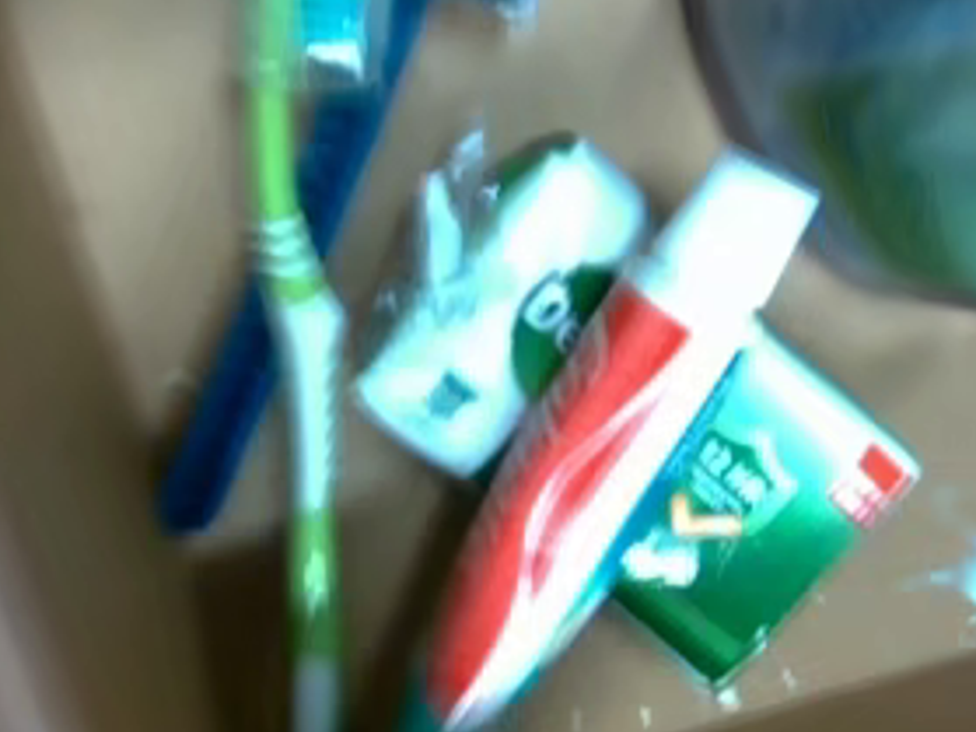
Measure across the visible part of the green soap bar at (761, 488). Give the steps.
Actual size ≈ 5.2 cm
Endpoints: (640, 623), (845, 397)
Size in pixels = √((845 - 640)² + (623 - 397)²) = 305 px
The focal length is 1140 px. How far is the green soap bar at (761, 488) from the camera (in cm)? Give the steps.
Distance from the camera = focal length × actual size / size in pixels = 1140 × 5.2 / 305 = 19.4 cm
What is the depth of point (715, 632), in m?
0.203
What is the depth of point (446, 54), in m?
0.204
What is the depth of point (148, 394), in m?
0.218
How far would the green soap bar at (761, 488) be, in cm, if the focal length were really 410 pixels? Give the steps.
Distance from the camera = focal length × actual size / size in pixels = 410 × 5.2 / 305 = 7.0 cm
